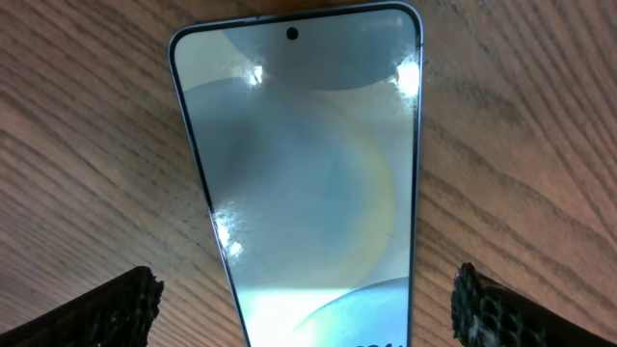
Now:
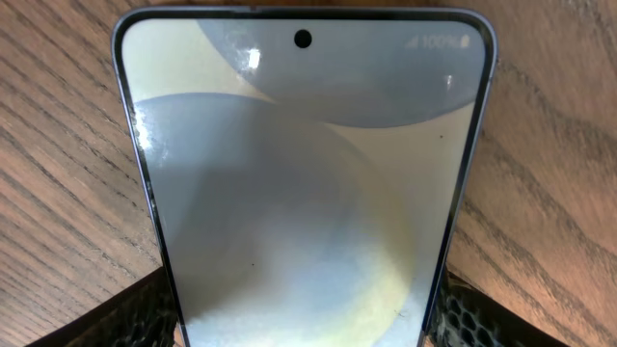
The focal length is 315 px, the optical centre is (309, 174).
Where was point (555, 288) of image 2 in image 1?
[484, 215]
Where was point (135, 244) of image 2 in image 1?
[156, 214]
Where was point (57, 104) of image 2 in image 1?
[94, 114]
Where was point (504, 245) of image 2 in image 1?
[434, 184]
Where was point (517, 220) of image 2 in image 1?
[438, 162]
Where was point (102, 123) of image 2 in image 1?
[126, 124]
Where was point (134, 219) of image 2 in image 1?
[154, 194]
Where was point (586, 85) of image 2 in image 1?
[460, 55]
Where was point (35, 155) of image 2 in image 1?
[81, 153]
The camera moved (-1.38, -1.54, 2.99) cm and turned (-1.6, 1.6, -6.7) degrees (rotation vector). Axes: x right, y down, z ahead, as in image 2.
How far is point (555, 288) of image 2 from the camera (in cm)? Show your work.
Match in image 1: (484, 215)
Lens distortion: small
Corrected for the turn = (484, 215) rotated by (1.6, -1.6, 6.7) degrees = (467, 225)
Shift in x = 467 - 555 = -88 px
Pixels from centre = 467 - 309 = 158 px
Depth = (focal length · move right - pixels from centre · move ahead) / shift = (315 · (-1.38) - 158 · 2.99) / (-88) = (-434.7 - 472.42) / (-88) = -907.12 / (-88) = 10.3 cm
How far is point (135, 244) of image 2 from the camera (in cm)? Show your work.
Match in image 1: (156, 214)
Lens distortion: small
Corrected for the turn = (156, 214) rotated by (1.6, -1.6, 6.7) degrees = (142, 187)
Shift in y = 187 - 244 = -57 px
Pixels from centre = 187 - 174 = 13 px
Depth = (focal length · move down - pixels from centre · move ahead) / shift = (315 · (-1.54) - 13 · 2.99) / (-57) = (-485.1 - 38.87) / (-57) = -523.97 / (-57) = 9.2 cm
